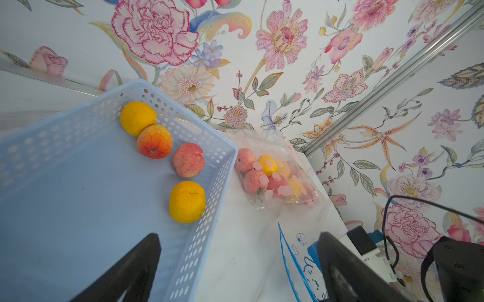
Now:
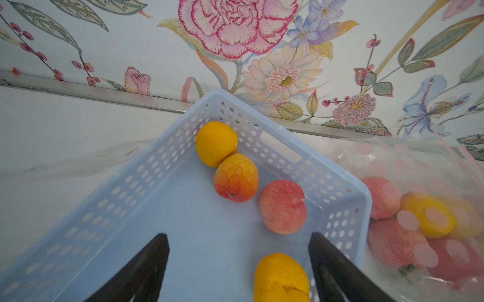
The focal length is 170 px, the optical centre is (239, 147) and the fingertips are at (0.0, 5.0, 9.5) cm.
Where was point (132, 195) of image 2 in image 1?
[60, 143]
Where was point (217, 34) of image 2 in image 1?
[142, 44]
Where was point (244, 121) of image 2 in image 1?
[162, 105]
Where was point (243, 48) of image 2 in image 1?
[161, 58]
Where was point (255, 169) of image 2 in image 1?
[170, 134]
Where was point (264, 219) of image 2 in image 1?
[176, 168]
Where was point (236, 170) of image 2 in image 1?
[157, 131]
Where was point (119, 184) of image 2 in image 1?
[46, 130]
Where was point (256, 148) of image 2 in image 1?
[171, 126]
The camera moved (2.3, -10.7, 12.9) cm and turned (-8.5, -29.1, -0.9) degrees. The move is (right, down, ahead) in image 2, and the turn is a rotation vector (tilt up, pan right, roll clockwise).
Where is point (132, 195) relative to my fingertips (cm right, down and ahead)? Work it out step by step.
In image 1: (60, 143)
Lens distortion: small
Without the rotation = (60, 143) rotated by (8.5, 29.1, 0.9) degrees = (185, 120)
Shift in y = 120 − 195 = -75 px
Pixels from centre = 120 − 147 = -27 px
Depth = (focal length × move down − pixels from centre × move ahead) ÷ shift = (170 × (-10.7) − (-27) × 12.9) ÷ (-75) = (-1819 − (-348.3)) ÷ (-75) = -1470.7 ÷ (-75) = 19.6 cm
Right of the camera ≈ -12.4 cm
Down from the camera ≈ 5.3 cm
Offset = (right, down, depth) − fingertips = (-12.4, 5.3, 19.6) − (0.0, 5.0, 9.5) = (-12.4, 0.3, 10.1) cm
Between the fingers? no
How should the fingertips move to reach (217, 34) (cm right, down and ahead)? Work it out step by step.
In image 1: (142, 44)
Lens distortion: small
Without the rotation = (142, 44) rotated by (8.5, 29.1, 0.9) degrees = (235, 23)
Shift in x = 235 − 217 = 18 px
Pixels from centre = 235 − 239 = -4 px
Depth = (focal length × move right − pixels from centre × move ahead) ÷ shift = (170 × 2.3 − (-4) × 12.9) ÷ 18 = (391 − (-51.6)) ÷ 18 = 442.6 ÷ 18 = 24.6 cm
Right of the camera ≈ -3.2 cm
Down from the camera ≈ -15.3 cm
Offset = (right, down, depth) − fingertips = (-3.2, -15.3, 24.6) − (0.0, 5.0, 9.5) = (-3.2, -20.3, 15.1) cm
Between the fingers? no
